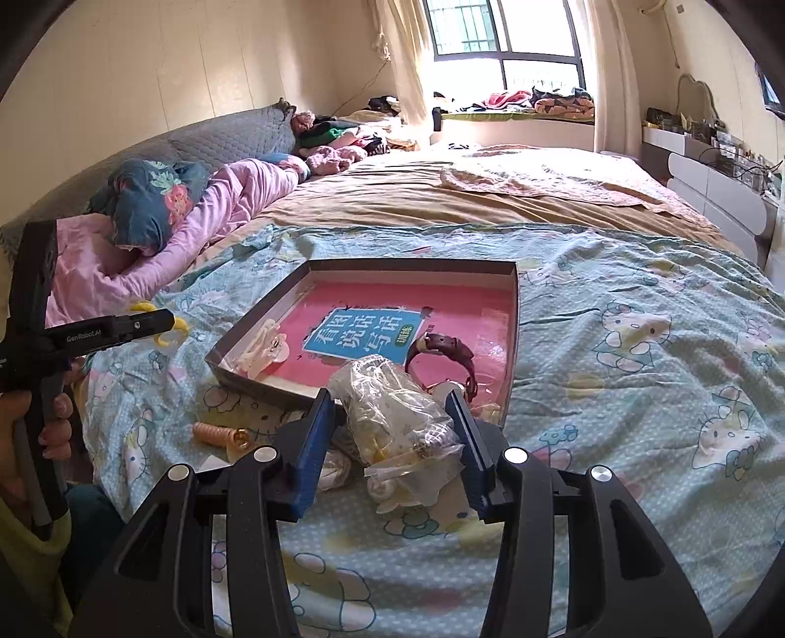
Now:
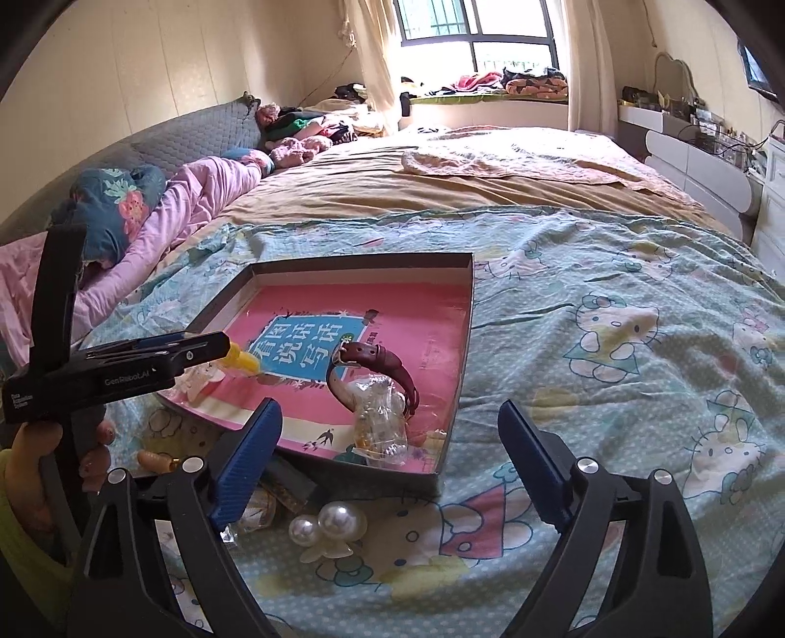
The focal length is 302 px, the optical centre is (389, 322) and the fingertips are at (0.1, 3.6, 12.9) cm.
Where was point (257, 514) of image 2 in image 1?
[332, 474]
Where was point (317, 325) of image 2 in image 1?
[377, 317]
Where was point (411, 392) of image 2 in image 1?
[473, 375]
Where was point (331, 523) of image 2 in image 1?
[405, 478]
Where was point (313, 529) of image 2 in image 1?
[390, 482]
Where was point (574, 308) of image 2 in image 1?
[600, 312]
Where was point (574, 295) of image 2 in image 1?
[600, 301]
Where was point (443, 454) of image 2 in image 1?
[500, 423]
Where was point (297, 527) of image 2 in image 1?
[375, 482]
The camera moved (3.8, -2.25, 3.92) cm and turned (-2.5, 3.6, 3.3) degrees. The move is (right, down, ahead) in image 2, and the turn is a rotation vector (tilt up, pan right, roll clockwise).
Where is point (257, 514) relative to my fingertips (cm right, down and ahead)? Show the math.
Match in image 1: (332, 474)
Lens distortion: too large to triangulate
Depth ≈ 14.8 cm
Right of the camera ≈ -8.3 cm
Down from the camera ≈ 12.1 cm
Offset = (right, down, depth) - fingertips = (-8.3, 12.1, 14.8) - (0.1, 3.6, 12.9) = (-8.4, 8.5, 1.9) cm
Would the fingertips close on that exact spot? no
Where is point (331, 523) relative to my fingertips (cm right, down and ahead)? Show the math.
Match in image 1: (405, 478)
Lens distortion: too large to triangulate
Depth ≈ 13.5 cm
Right of the camera ≈ -3.1 cm
Down from the camera ≈ 10.9 cm
Offset = (right, down, depth) - fingertips = (-3.1, 10.9, 13.5) - (0.1, 3.6, 12.9) = (-3.2, 7.3, 0.6) cm
Would the fingertips close on that exact spot? no
